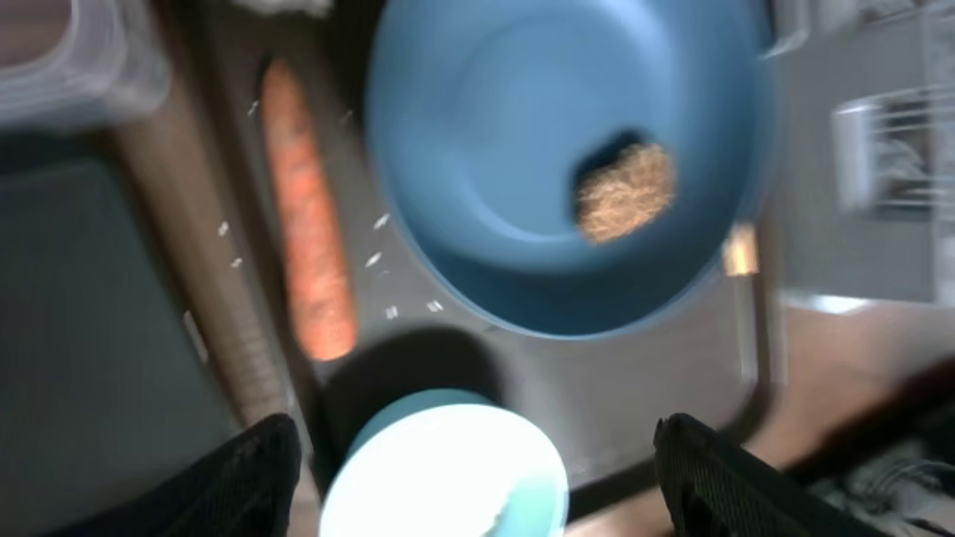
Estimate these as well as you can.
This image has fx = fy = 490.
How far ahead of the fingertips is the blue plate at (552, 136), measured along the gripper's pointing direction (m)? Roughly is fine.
0.20m ahead.
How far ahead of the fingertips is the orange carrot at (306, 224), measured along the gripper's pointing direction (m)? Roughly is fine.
0.13m ahead.
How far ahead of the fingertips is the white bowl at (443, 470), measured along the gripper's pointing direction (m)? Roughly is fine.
0.12m ahead.
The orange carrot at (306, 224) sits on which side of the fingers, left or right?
Easy: left.
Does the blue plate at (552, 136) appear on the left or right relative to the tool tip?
Pretty sure it's right.
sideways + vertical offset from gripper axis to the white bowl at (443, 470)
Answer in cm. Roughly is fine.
You'd move 2cm to the left and 15cm down.
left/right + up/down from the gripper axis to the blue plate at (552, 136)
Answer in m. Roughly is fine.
You'd move 0.04m to the right and 0.02m up.
